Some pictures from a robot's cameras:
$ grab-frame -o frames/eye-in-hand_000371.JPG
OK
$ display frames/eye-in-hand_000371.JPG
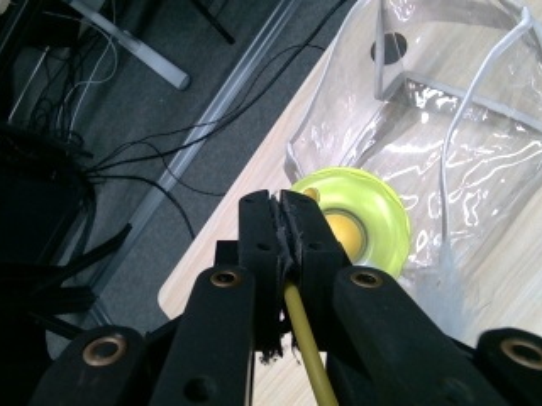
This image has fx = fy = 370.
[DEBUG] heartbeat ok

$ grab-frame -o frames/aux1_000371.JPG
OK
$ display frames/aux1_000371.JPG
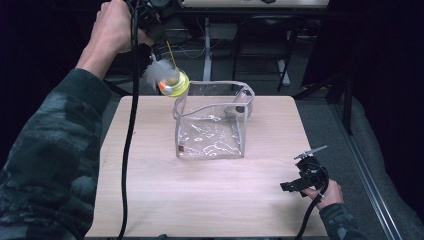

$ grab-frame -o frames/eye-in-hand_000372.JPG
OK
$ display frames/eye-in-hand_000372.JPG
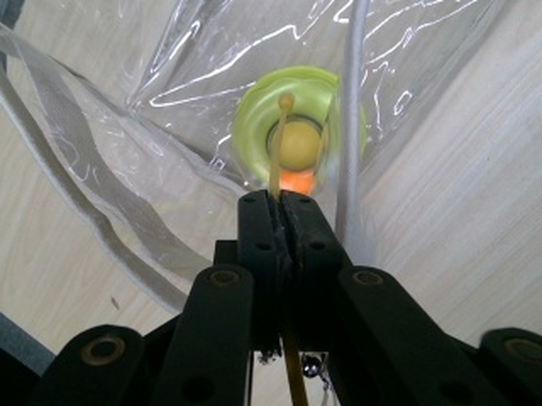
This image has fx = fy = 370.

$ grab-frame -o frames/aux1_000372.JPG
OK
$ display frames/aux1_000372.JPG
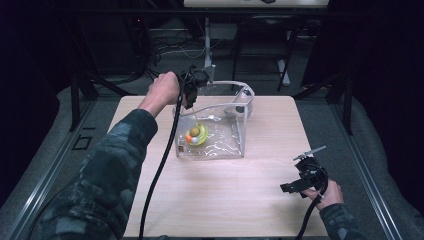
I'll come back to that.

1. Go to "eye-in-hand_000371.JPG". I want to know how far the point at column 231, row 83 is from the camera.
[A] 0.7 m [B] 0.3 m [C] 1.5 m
C
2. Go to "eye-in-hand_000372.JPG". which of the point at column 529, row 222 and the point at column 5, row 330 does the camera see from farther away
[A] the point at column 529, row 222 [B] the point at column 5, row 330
B
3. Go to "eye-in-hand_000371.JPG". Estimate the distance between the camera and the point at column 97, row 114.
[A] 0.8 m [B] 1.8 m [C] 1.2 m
B
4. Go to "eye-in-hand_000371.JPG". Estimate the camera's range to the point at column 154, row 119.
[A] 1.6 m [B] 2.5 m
A
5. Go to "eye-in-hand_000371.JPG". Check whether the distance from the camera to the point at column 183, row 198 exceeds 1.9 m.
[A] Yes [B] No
B
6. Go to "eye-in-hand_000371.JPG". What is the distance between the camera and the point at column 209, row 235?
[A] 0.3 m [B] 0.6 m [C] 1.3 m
B
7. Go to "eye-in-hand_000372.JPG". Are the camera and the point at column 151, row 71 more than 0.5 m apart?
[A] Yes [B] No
B
